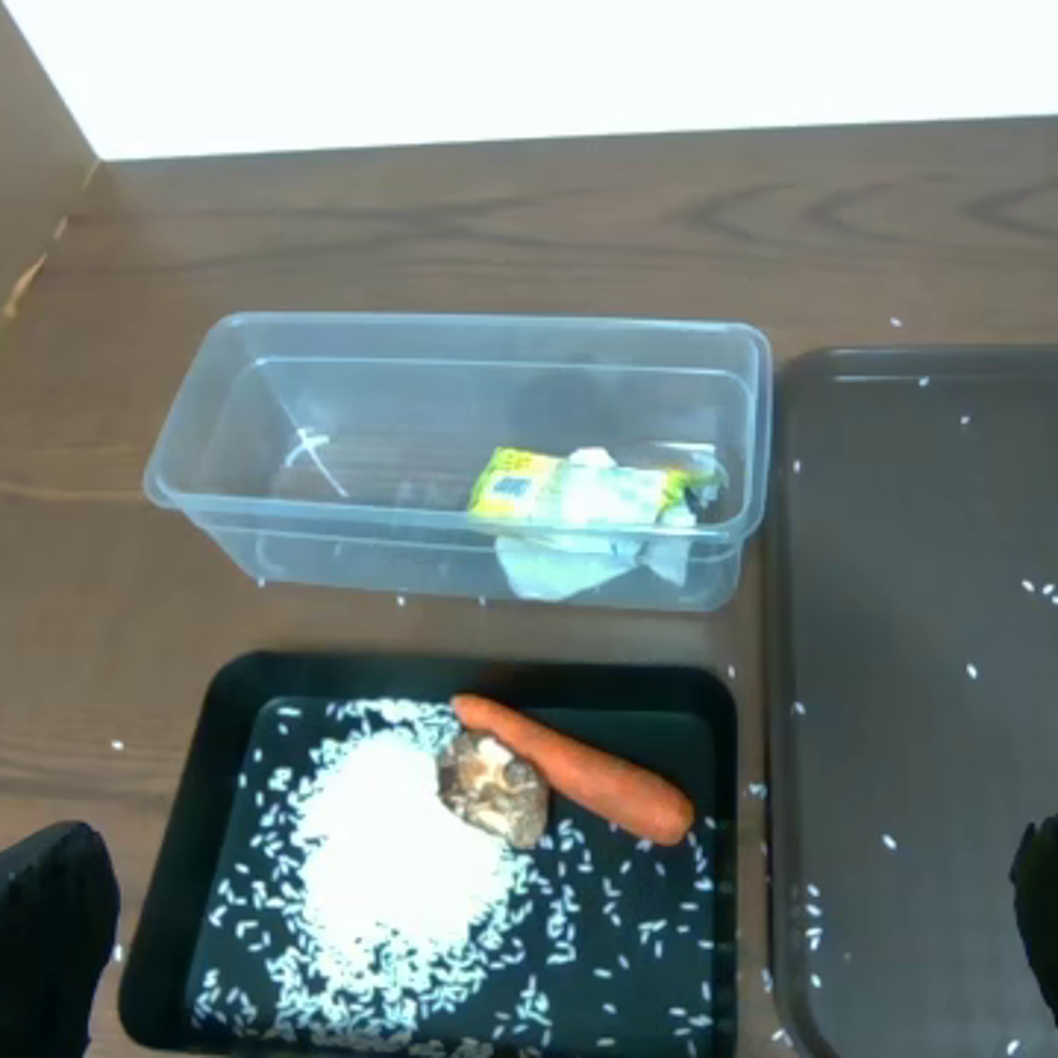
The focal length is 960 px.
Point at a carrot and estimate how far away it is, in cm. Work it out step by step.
Location: (592, 777)
Opposite edges: (457, 710), (688, 826)
Apparent size = sqrt((688 - 457)^2 + (826 - 710)^2) = 258 px
Real size ≈ 13.0 cm
Depth = focal length * real size / apparent size = 960 * 13.0 / 258 = 48.4 cm
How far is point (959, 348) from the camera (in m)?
0.594
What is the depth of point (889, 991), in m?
0.414
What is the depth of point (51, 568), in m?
0.596
